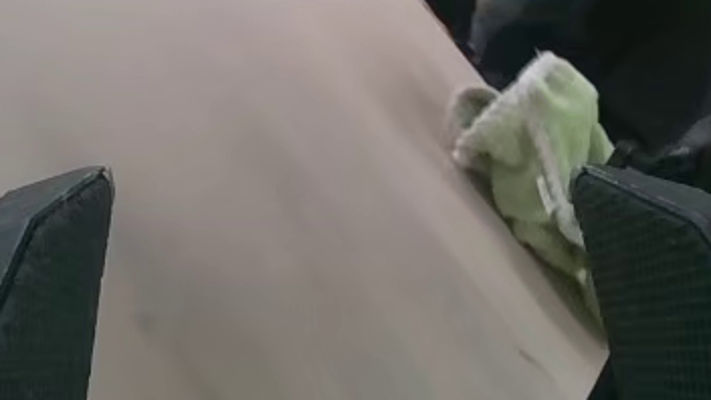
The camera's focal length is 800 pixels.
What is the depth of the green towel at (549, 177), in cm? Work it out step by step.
Actual size ≈ 8.5 cm
Edge pixels: (502, 215), (605, 133)
Size in pixels = sqrt((605 - 502)^2 + (215 - 133)^2) = 132 px
Depth = focal length * actual size / size in pixels = 800 * 8.5 / 132 = 51.5 cm
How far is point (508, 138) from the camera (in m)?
0.491
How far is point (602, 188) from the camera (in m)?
0.097
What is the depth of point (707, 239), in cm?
7.3
